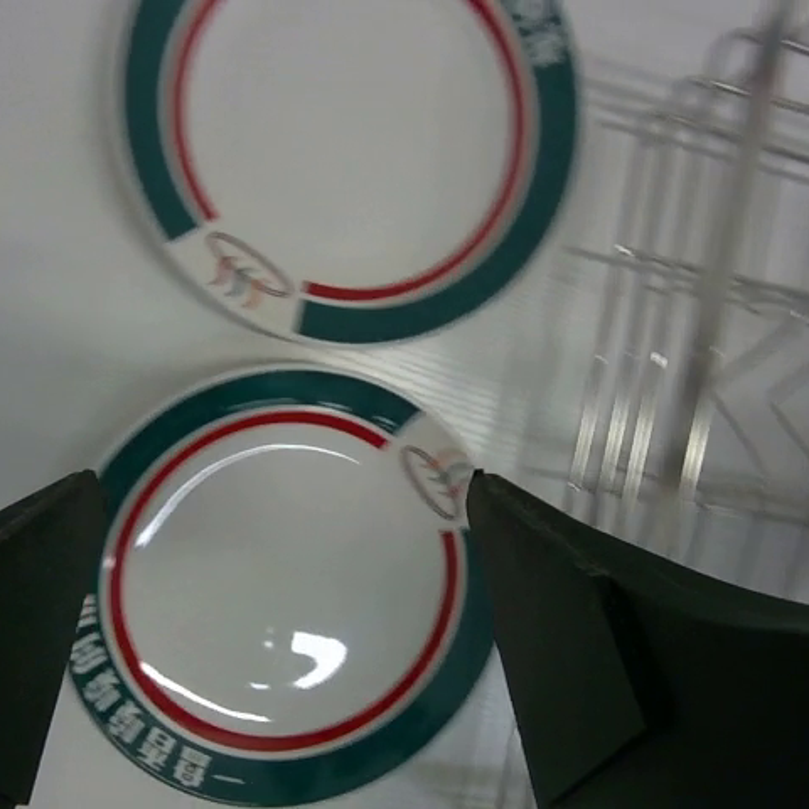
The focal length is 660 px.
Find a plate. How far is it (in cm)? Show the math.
Location: (351, 164)
Opposite edges: (132, 171), (570, 171)
Apparent span = 570 - 132 = 438 px
Actual span ~ 19.2 cm
Depth = focal length * actual span / apparent span = 660 * 19.2 / 438 = 28.9 cm
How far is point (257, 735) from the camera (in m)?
0.30
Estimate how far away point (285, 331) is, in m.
0.28
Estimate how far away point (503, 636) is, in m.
0.12
